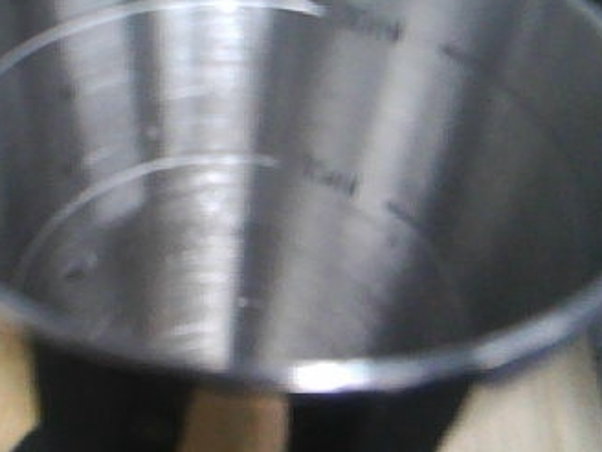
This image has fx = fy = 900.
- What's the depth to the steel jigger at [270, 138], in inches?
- roughly 4.7 inches
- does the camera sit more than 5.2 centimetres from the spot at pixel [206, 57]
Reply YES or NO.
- YES
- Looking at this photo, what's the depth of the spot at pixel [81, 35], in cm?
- roughly 10.2 centimetres
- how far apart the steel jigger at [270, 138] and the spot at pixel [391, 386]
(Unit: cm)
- roughly 6.8 centimetres
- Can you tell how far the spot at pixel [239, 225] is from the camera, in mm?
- roughly 124 millimetres
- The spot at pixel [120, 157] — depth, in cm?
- roughly 11.4 centimetres
